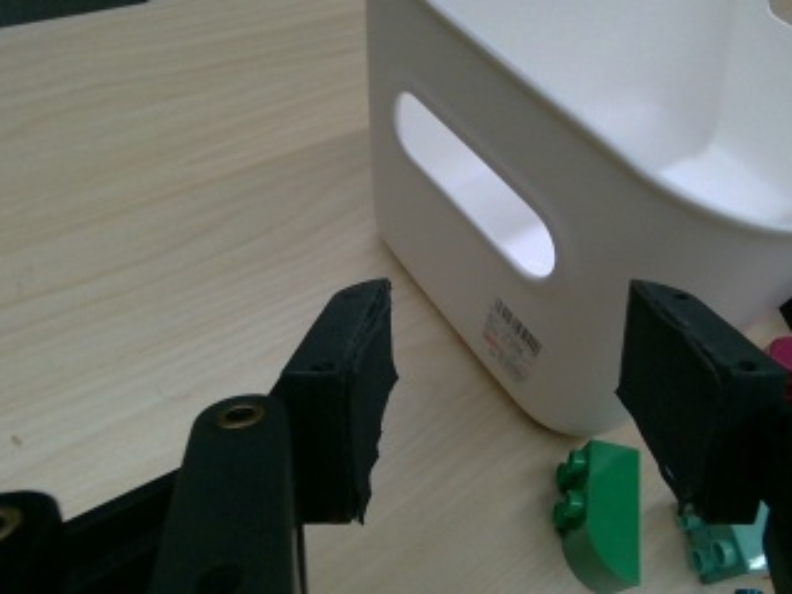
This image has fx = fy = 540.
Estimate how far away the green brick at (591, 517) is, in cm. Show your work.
Actual size ≈ 3.3 cm
Endpoints: (553, 517), (639, 517)
Size in the image = 639 - 553 = 86 px
Distance = focal length · actual size / size in the image = 540 · 3.3 / 86 = 20.7 cm
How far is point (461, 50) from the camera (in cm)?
14.8
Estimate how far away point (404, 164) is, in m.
0.210
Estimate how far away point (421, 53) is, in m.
0.164
